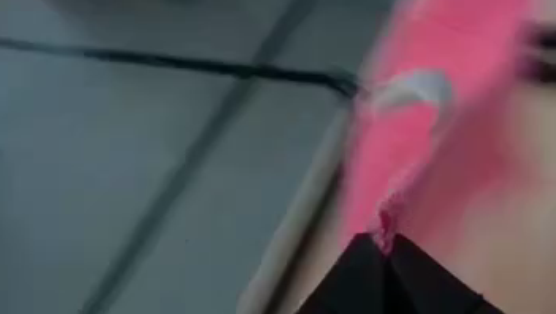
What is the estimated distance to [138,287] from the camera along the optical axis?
5.706 feet

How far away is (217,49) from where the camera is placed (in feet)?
7.968

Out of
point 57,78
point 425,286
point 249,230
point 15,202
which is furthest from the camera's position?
point 57,78

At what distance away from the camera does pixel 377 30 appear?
2.154 metres

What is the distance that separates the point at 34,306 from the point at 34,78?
137.5cm

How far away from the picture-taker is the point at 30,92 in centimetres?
270.5

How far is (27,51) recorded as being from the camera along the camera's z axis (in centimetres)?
301.5

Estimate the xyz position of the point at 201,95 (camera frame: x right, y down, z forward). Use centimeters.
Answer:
(-31.7, -25.9, 227.0)

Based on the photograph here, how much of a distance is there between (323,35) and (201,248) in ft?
3.534

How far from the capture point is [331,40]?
2.215 m

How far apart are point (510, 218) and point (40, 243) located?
1929 millimetres

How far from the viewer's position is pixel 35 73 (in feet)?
9.233

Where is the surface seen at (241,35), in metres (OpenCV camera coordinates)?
(-0.160, -0.562, 2.447)

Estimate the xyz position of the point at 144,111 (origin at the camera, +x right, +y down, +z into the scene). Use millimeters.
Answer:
(-568, -194, 2325)

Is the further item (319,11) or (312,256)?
(319,11)

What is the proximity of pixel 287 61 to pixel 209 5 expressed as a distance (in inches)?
28.23

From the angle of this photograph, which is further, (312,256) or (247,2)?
(247,2)

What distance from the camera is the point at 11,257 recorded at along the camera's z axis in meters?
2.016

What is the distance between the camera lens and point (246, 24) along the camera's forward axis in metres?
2.493

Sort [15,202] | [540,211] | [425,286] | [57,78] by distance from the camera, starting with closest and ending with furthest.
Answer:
[425,286] < [540,211] < [15,202] < [57,78]

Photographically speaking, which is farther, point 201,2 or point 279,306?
point 201,2

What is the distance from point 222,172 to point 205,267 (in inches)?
15.40

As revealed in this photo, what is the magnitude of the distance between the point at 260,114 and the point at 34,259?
987 millimetres
